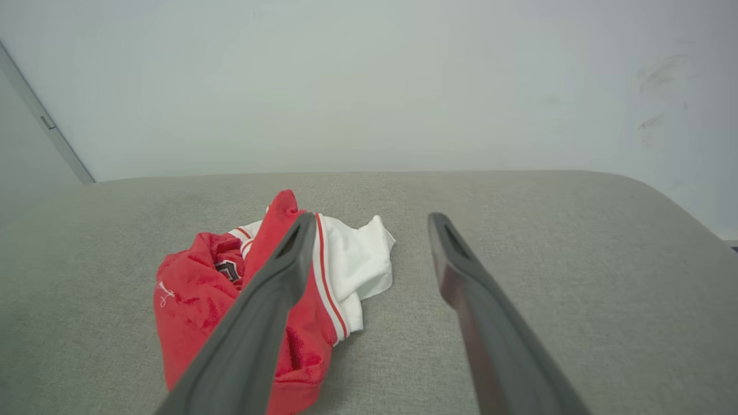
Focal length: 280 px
1. Between the point at <221, 197> and the point at <228, 107>, what's closest to the camera?
(A) the point at <221, 197>
(B) the point at <228, 107>
A
2. Between the point at <102, 59> and the point at <627, 48>, what's closest to the camera?
(A) the point at <627, 48>
(B) the point at <102, 59>
A
3. Between the point at <491, 213> and the point at <605, 336>, what's closest to the camera?
(A) the point at <491, 213>
(B) the point at <605, 336>
B
4. Next, the distance between the point at <102, 59> and the point at <627, 48>.
(A) 1055 mm
(B) 507 mm
A
5. Say the depth of the point at <629, 93>.
(A) 231 mm
(B) 505 mm
B
6. What is the direct line distance between the point at <491, 213> and the point at <605, 336>?
(A) 168 mm
(B) 81 mm
(C) 348 mm
A
